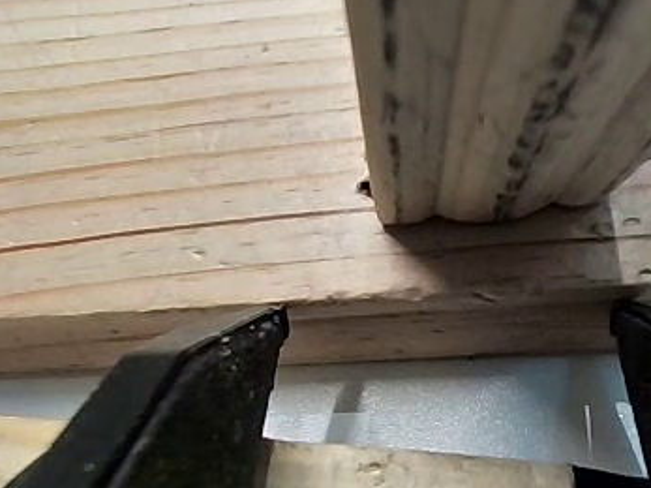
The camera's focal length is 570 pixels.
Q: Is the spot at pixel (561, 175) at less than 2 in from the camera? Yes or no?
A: no
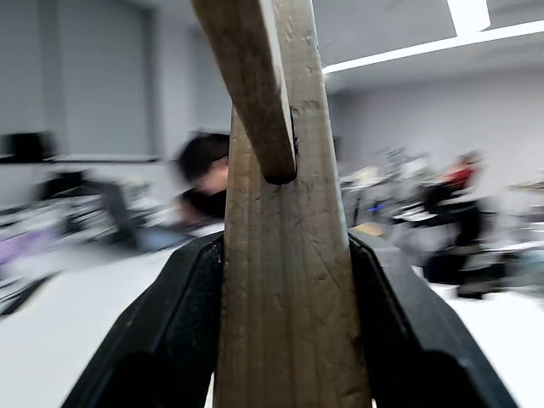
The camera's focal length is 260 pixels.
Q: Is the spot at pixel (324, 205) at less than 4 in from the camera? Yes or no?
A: yes
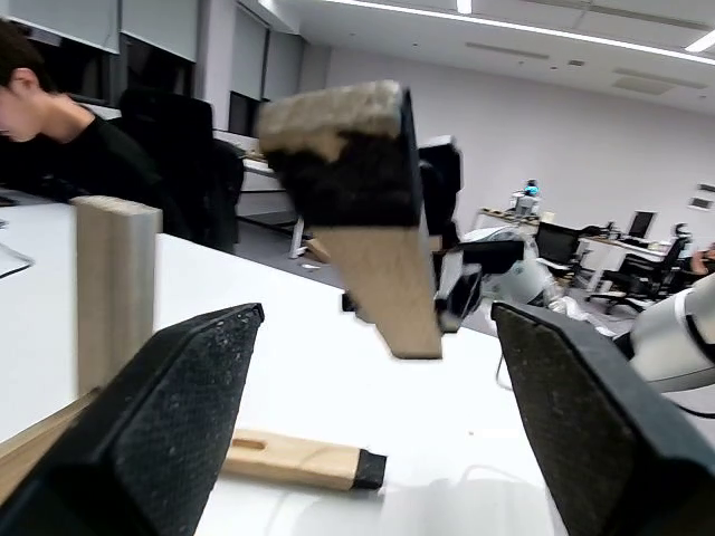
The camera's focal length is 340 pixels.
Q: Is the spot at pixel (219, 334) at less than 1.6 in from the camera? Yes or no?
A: no
